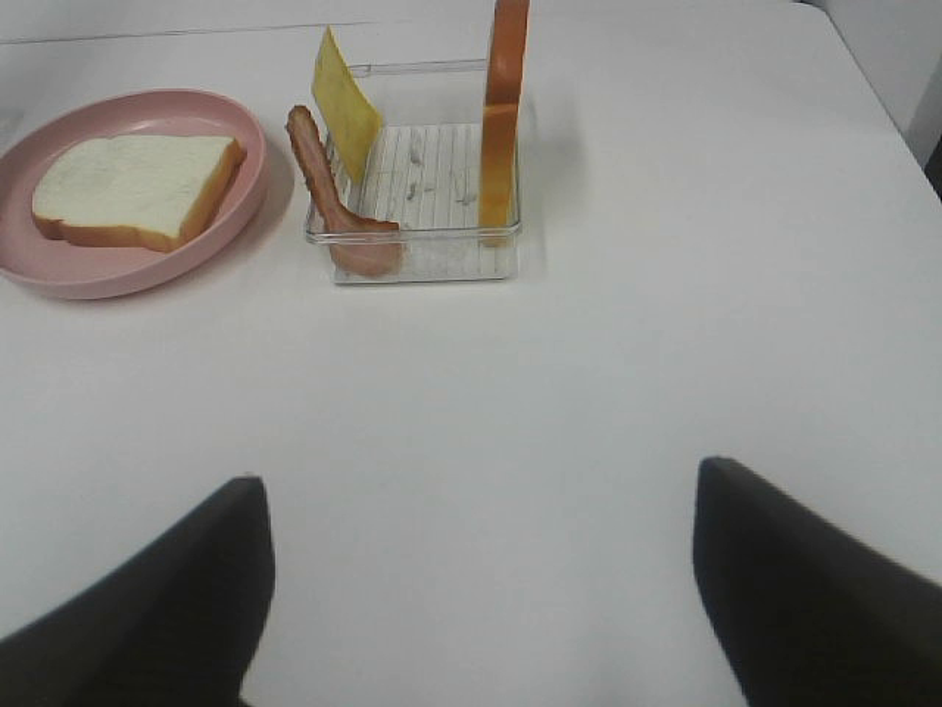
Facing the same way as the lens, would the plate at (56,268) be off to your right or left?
left
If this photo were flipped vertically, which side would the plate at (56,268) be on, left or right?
left
